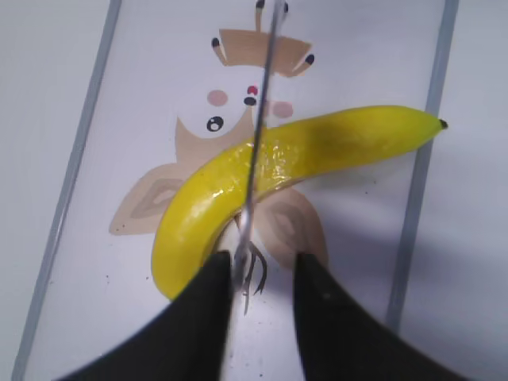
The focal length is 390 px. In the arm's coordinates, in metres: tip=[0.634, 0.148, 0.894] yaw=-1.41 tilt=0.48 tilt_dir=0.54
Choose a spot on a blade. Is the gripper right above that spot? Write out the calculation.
Blade: at (252, 163)
Going straight down, the gripper lands at: (297, 249)
Error right in the picture ≈ -0.020 m
Error up in the picture ≈ 0.049 m
Picture right, in the arm's axes = (cos(yaw), sin(yaw)) = (cos(-1.41), sin(-1.41)) = (0.160, -0.987)
Picture up, in the arm's axes = (-sin(yaw), cos(yaw)) = (0.987, 0.160)
Move = error right × picture right + error up × picture up = -0.020 × (0.160, -0.987) + 0.049 × (0.987, 0.160) = (0.045, 0.028) m
Goal = tip + move = (0.634, 0.148) + (0.045, 0.028) = (0.679, 0.176) m
Distance to move = √(0.045² + 0.028²) = 0.053 m
Lined up (within 0.02 m)? 0.053 ≥ 0.02, so no
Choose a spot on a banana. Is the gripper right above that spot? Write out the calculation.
Banana: at (302, 147)
Going straight down, the gripper lands at: (297, 249)
Error right in the picture ≈ 0.006 m
Error up in the picture ≈ 0.057 m
Picture right, in the arm's axes = (cos(yaw), sin(yaw)) = (cos(-1.41), sin(-1.41)) = (0.160, -0.987)
Picture up, in the arm's axes = (-sin(yaw), cos(yaw)) = (0.987, 0.160)
Move = error right × picture right + error up × picture up = 0.006 × (0.160, -0.987) + 0.057 × (0.987, 0.160) = (0.057, 0.003) m
Goal = tip + move = (0.634, 0.148) + (0.057, 0.003) = (0.691, 0.151) m
Distance to move = √(0.057² + 0.003²) = 0.057 m
Lined up (within 0.02 m)? 0.057 ≥ 0.02, so no
